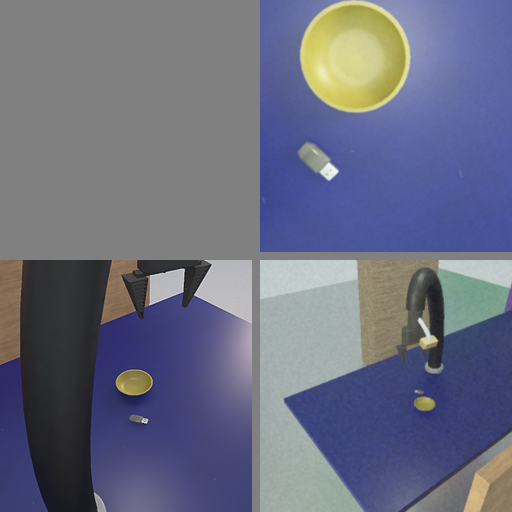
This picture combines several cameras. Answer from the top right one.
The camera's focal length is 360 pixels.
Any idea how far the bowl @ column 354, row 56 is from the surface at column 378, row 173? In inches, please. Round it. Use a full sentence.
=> The distance from the bowl @ column 354, row 56 to the surface at column 378, row 173 is 4 inches.
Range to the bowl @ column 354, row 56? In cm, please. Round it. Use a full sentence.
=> In this image, the depth of the bowl @ column 354, row 56 is roughly 29 centimeters.
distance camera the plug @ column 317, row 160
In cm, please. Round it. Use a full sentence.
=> Measured from the camera, the plug @ column 317, row 160 is 31 centimeters away.
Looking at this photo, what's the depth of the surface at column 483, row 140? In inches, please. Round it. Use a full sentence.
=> From the viewpoint of this photo, the surface at column 483, row 140 is 12 inches away.
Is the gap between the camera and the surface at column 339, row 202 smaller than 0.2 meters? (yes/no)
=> No
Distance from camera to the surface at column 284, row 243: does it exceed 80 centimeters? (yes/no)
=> No
